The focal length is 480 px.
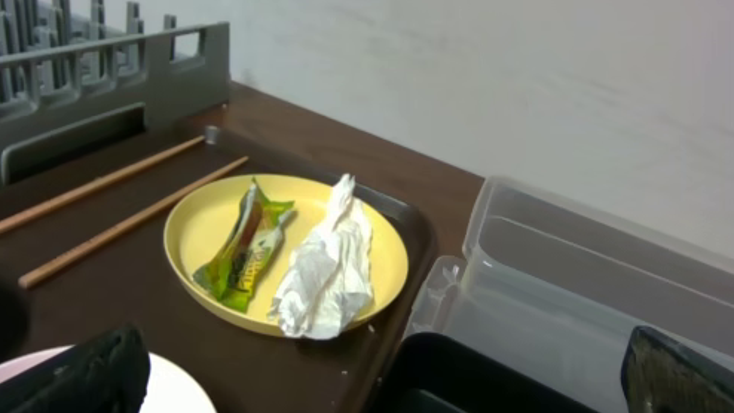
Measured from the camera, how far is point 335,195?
43.1 centimetres

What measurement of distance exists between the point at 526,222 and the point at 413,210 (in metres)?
0.118

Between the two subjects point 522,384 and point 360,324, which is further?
point 360,324

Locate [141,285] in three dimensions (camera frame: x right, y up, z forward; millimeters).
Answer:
(-150, -53, 326)

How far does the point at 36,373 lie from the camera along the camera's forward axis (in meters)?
0.073

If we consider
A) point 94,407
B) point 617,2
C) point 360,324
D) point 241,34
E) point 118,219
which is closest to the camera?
point 94,407

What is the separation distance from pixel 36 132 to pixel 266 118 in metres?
0.270

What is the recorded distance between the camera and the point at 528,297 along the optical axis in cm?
27.4

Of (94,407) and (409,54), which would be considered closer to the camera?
(94,407)

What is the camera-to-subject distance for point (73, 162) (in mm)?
412

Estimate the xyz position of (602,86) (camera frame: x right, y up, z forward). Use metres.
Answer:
(0.262, 0.133, 0.524)

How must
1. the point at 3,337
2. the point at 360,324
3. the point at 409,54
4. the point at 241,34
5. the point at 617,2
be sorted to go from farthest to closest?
the point at 241,34
the point at 409,54
the point at 617,2
the point at 360,324
the point at 3,337

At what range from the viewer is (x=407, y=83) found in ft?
1.973

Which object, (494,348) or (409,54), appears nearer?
(494,348)

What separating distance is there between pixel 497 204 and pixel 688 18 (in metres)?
0.311

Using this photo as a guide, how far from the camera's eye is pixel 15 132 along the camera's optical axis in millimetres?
367

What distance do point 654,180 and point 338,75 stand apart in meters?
0.404

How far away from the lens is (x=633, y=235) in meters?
0.365

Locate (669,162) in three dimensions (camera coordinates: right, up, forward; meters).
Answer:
(0.340, 0.049, 0.530)

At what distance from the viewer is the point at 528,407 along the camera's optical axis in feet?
0.948

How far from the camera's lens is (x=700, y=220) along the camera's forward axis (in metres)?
0.542

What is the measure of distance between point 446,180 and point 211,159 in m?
0.269

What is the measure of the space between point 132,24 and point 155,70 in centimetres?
13.3
